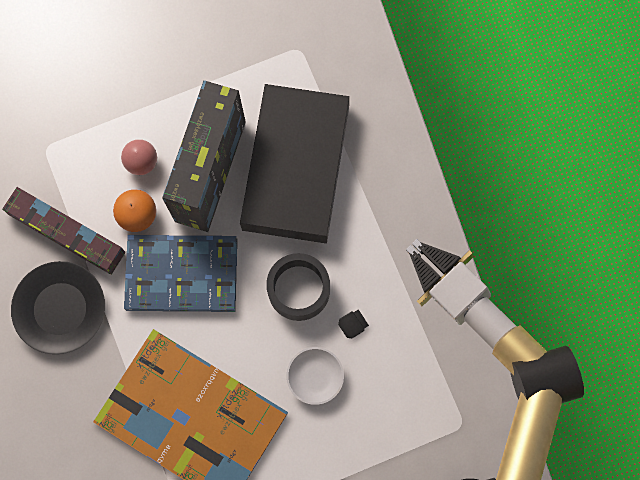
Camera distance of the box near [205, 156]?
~178 cm.
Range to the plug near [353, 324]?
~187 cm.
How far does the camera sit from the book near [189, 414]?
~183 cm.
